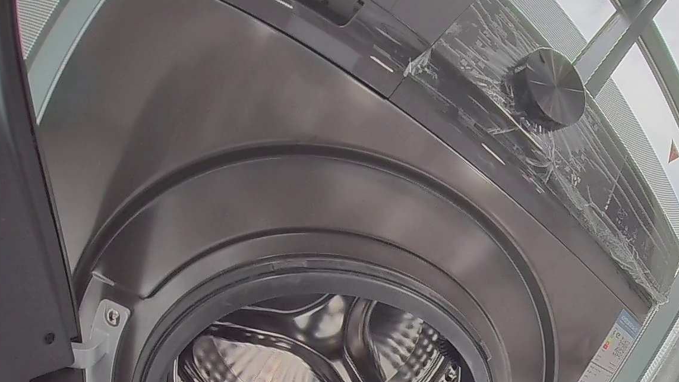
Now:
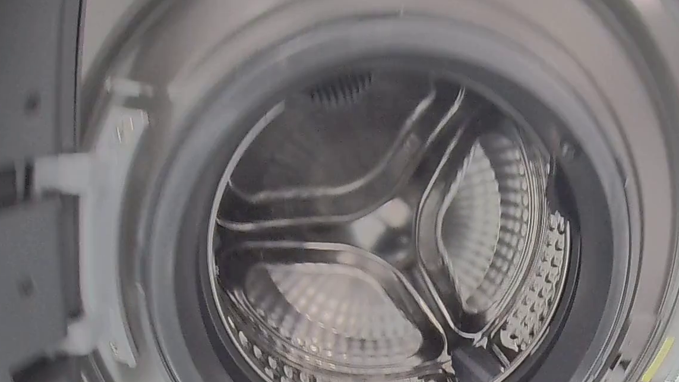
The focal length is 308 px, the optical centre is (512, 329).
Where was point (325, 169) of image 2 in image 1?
hidden
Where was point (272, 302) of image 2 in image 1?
[218, 370]
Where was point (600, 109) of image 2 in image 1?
[468, 310]
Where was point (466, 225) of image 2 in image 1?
[392, 320]
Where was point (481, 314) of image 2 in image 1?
out of view
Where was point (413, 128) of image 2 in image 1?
hidden
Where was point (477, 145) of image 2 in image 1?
hidden
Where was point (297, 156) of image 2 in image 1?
hidden
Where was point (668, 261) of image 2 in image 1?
out of view
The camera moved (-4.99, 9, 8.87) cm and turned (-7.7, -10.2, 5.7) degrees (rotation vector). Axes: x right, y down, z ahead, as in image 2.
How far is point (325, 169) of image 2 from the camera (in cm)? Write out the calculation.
In image 1: hidden, so can't triangulate
Estimated depth: about 33.2 cm
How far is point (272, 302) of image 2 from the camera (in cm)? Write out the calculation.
In image 1: (218, 370)
Lens distortion: too large to triangulate
Estimated depth: about 36.5 cm
